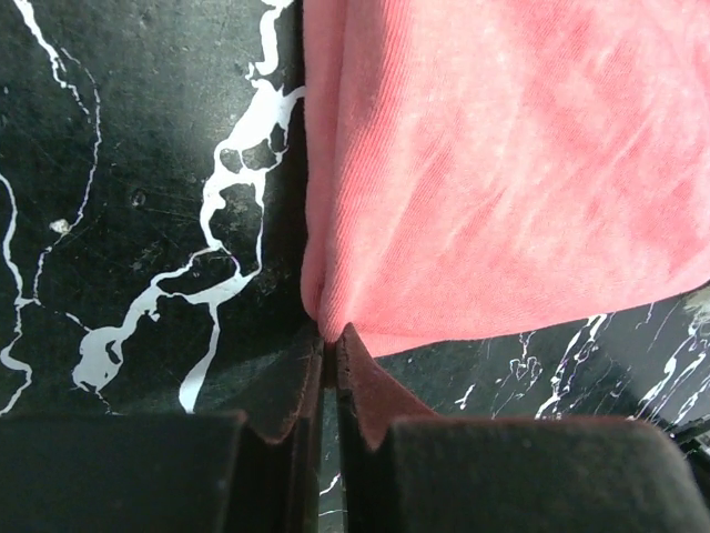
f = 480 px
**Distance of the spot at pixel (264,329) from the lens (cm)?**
Maybe 13.9 cm.

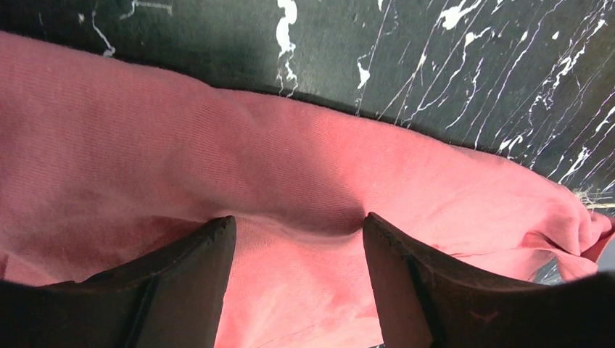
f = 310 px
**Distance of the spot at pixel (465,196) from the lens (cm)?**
Maybe 21.4 cm.

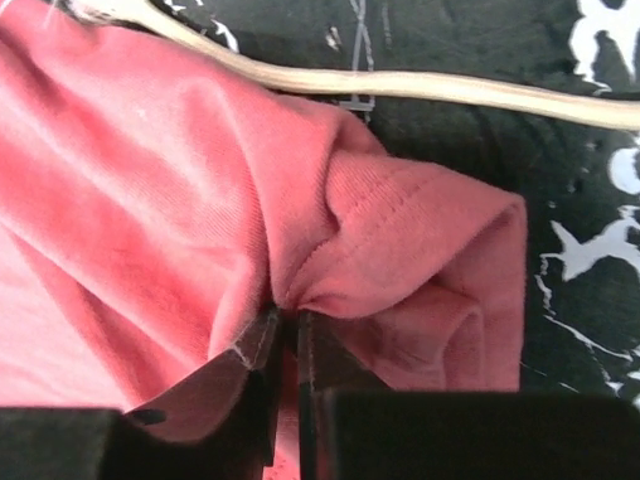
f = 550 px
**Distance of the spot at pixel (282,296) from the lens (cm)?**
Maybe 13.0 cm.

